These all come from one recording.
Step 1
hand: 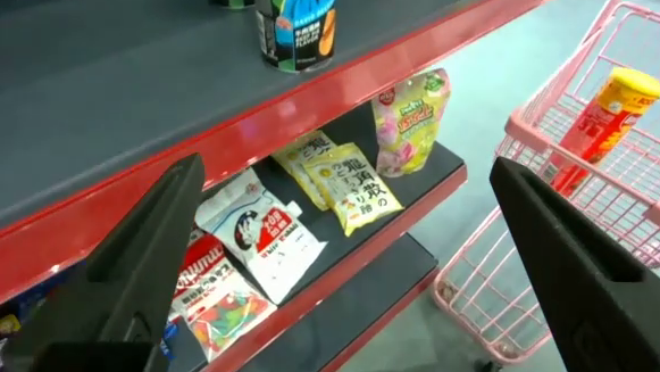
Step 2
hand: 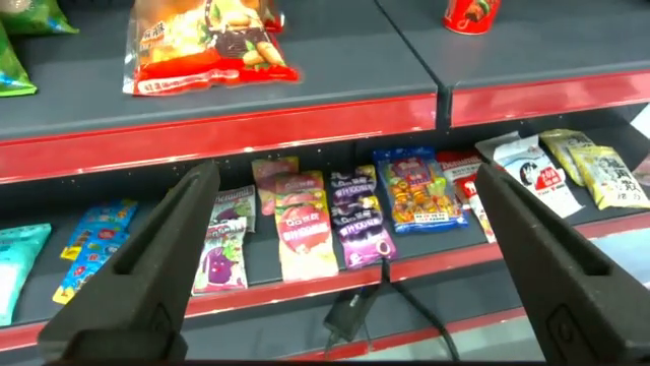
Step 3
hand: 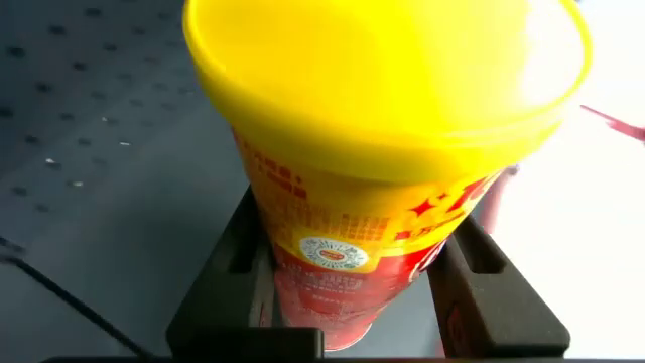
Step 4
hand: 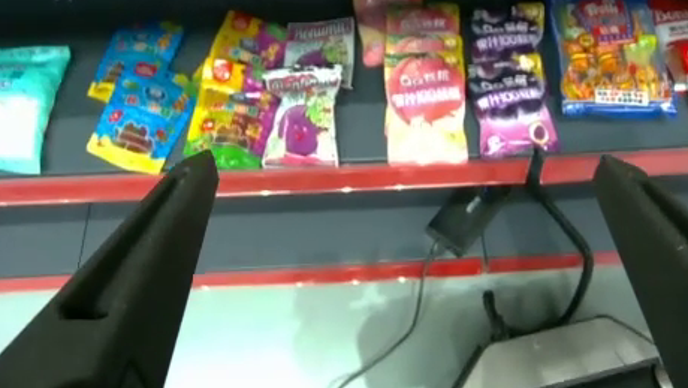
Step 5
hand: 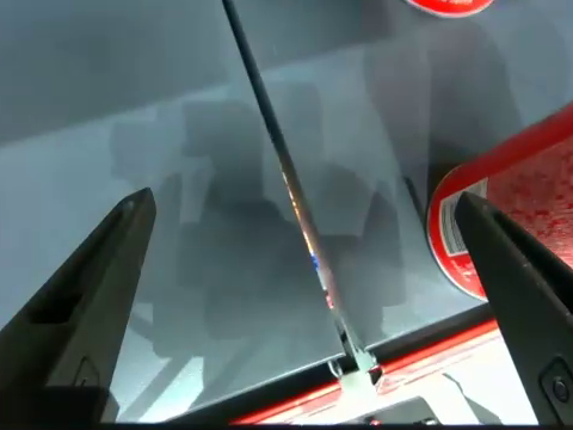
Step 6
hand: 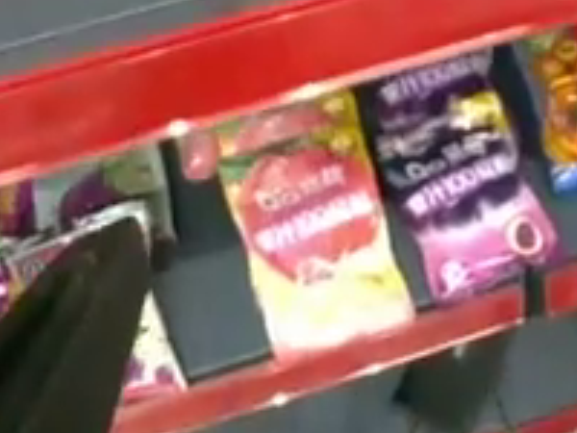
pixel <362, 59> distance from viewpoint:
14.7 inches
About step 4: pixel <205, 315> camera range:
43.8 inches
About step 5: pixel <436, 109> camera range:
7.9 inches
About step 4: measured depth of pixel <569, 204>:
41.6 inches
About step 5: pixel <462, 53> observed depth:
8.2 inches
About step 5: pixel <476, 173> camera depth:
6.2 inches
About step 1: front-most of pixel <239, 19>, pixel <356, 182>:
pixel <239, 19>
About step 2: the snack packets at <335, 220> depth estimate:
29.0 inches
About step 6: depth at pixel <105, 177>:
31.3 inches
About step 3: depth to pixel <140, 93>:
10.9 inches
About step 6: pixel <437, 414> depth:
41.3 inches
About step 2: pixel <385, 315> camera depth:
40.1 inches
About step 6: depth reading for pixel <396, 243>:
29.3 inches
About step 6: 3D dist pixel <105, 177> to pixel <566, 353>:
23.6 inches
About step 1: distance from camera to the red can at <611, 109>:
21.6 inches
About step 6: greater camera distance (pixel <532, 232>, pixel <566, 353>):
pixel <566, 353>
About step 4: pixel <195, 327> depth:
43.6 inches
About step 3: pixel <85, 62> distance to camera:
8.9 inches
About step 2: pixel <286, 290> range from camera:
26.2 inches
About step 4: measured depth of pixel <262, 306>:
43.7 inches
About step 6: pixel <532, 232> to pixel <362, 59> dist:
15.7 inches
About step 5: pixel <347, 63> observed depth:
7.9 inches
